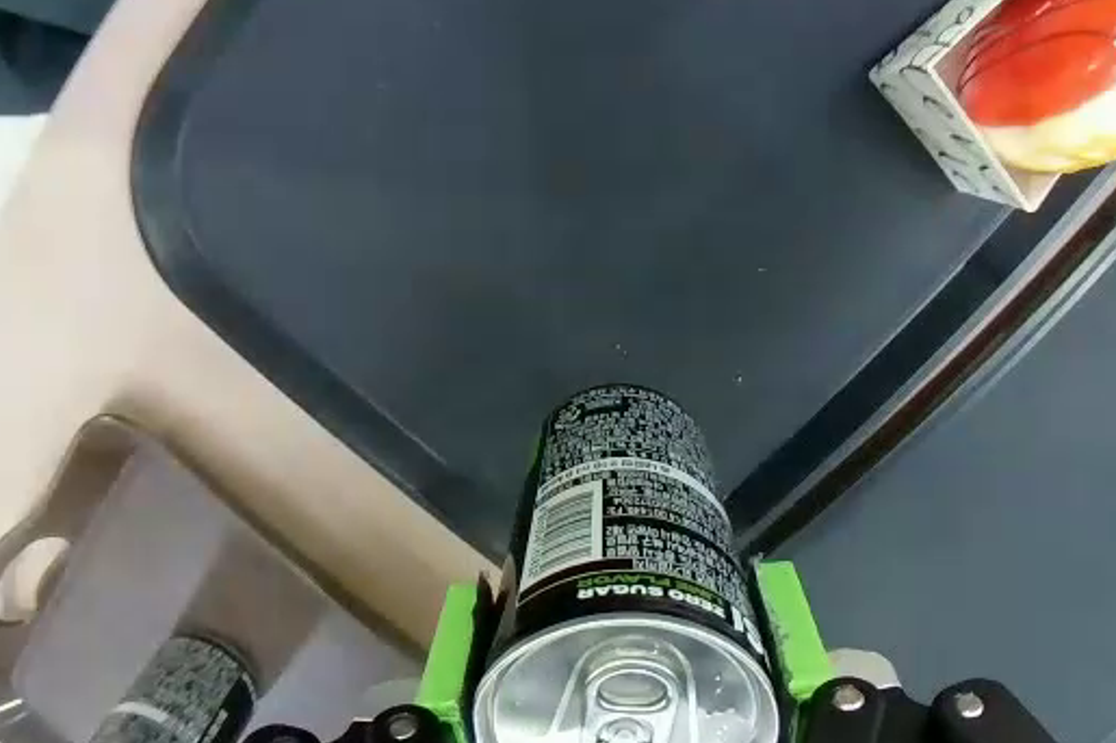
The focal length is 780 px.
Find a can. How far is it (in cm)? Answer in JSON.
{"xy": [618, 542], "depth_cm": 13.4}
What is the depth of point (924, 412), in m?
0.269
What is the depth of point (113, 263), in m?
0.254
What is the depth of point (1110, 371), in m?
0.261
